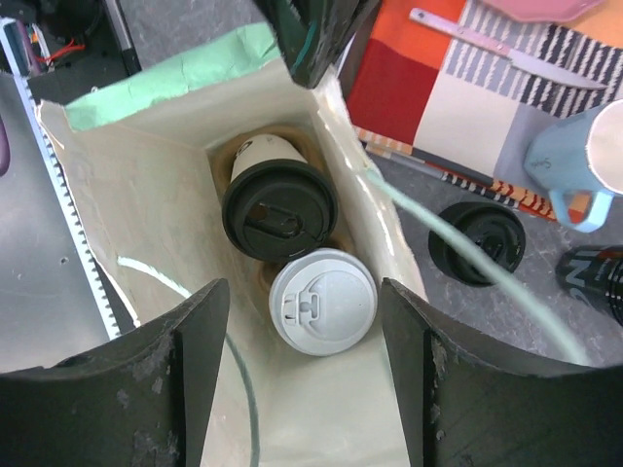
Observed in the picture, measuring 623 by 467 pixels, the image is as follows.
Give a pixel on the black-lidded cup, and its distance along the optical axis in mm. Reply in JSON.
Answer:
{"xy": [279, 212], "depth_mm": 290}

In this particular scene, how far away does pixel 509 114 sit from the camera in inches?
16.63

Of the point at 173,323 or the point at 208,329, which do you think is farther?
the point at 208,329

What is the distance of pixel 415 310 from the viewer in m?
0.108

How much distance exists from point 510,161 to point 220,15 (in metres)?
0.358

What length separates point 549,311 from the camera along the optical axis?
0.446 m

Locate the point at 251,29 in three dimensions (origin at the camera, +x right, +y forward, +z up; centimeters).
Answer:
(-2.6, 16.6, 9.0)

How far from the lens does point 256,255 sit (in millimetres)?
302

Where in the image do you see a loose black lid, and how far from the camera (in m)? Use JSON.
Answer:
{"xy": [476, 241], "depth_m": 0.382}

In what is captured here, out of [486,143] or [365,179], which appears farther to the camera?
[486,143]

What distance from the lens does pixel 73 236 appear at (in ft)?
1.371

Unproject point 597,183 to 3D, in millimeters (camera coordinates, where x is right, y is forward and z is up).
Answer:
(247, 324, 44)

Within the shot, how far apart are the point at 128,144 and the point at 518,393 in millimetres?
226

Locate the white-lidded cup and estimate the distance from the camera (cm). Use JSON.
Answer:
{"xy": [321, 301], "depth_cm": 30.8}

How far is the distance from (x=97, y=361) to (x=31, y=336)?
0.453 metres

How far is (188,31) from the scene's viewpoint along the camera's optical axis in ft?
1.339

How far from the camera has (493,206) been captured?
38.5 centimetres

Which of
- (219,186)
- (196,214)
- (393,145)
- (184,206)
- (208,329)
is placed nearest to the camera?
(208,329)

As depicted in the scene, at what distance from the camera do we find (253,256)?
1.016 ft

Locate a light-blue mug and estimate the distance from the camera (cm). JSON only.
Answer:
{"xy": [582, 165], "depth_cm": 32.5}

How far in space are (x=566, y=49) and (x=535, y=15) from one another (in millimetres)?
52
